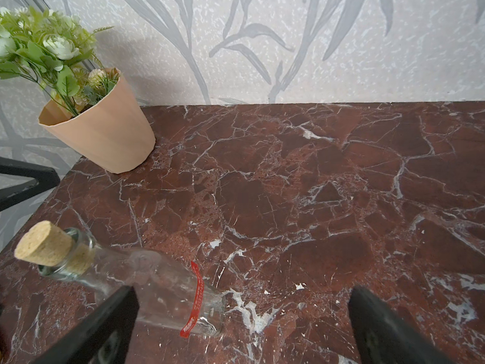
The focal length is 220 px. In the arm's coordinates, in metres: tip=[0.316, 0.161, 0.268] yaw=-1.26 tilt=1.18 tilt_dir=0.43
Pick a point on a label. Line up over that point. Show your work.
Label: pixel (197, 308)
Spot straight below the gripper: (296, 344)
Gap right in the picture ≈ -0.086 m
Gap up in the picture ≈ 0.021 m
Picture right, in the arm's axes = (cos(yaw), sin(yaw)) = (cos(-1.26), sin(-1.26)) = (0.306, -0.952)
Picture up, in the arm's axes = (-sin(yaw), cos(yaw)) = (0.952, 0.306)
Move = gap right × picture right + gap up × picture up = -0.086 × (0.306, -0.952) + 0.021 × (0.952, 0.306) = (-0.006, 0.088) m
Goal = tip + move = (0.316, 0.161) + (-0.006, 0.088) = (0.310, 0.249) m
Length of the move = √((-0.006)² + 0.088²) = 0.088 m
Lined up to begin with (within 0.02 m)? 0.088 ≥ 0.02, so no
